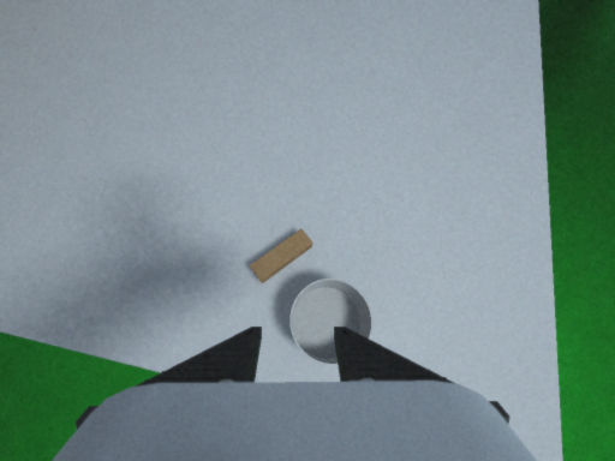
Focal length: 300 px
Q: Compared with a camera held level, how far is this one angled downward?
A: 70 deg.
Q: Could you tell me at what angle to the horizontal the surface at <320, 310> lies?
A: 0 deg.
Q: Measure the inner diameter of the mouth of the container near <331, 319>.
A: 3 inches.
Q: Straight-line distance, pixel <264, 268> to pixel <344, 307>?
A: 4 inches.
